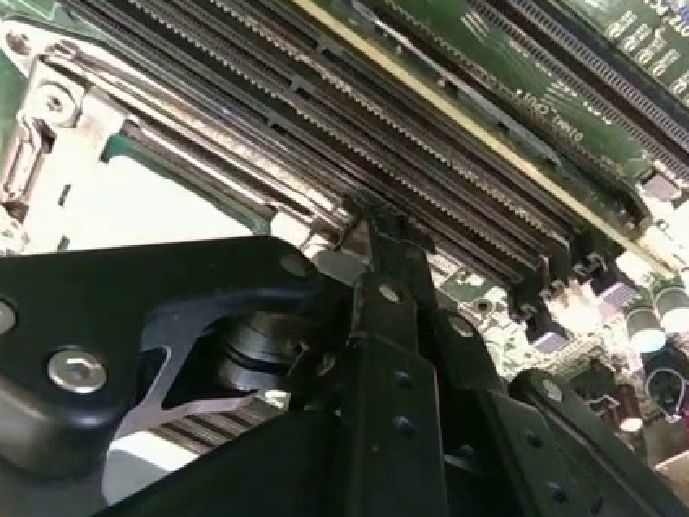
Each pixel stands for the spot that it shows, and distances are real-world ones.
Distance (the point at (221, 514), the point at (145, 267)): 1.5 inches
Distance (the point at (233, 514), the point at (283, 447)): 0.5 inches
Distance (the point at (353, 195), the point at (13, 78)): 3.2 inches
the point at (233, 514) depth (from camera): 2.6 inches
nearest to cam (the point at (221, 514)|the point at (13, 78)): the point at (221, 514)
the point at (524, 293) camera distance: 6.1 inches
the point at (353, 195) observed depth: 6.0 inches
